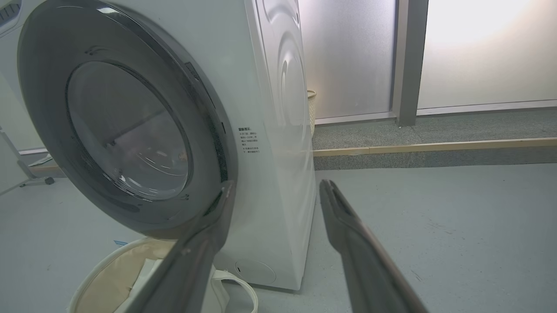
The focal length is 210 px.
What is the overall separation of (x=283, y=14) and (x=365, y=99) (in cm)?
93.8

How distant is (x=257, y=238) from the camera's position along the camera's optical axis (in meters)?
0.491

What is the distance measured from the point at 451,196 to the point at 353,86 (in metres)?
0.719

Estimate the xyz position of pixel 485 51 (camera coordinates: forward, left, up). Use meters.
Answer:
(0.980, -1.013, 0.509)

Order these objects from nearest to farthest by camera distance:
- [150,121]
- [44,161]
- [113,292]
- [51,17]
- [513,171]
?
[51,17], [150,121], [113,292], [513,171], [44,161]

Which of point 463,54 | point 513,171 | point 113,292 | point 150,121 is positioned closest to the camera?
point 150,121

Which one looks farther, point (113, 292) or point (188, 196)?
point (113, 292)

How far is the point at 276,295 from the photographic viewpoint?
58.3cm

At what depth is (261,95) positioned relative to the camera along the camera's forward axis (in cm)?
33.9

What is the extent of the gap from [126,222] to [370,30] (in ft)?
4.182

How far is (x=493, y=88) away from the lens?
3.442 ft

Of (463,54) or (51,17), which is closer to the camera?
(51,17)

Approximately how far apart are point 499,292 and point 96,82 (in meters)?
1.039

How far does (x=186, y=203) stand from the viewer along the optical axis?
463 mm

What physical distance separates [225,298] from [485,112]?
148.0cm

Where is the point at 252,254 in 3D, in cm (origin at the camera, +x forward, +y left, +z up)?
(52.2, 5.9, -24.2)

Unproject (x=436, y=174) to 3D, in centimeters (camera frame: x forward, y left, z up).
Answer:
(92.0, -70.0, -8.4)

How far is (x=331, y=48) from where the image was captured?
113.6cm

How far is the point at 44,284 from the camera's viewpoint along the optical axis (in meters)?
0.750

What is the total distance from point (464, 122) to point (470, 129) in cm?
8.7

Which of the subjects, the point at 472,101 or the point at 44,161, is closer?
the point at 472,101

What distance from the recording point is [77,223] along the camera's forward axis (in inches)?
42.77

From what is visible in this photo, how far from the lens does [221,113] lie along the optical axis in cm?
35.8
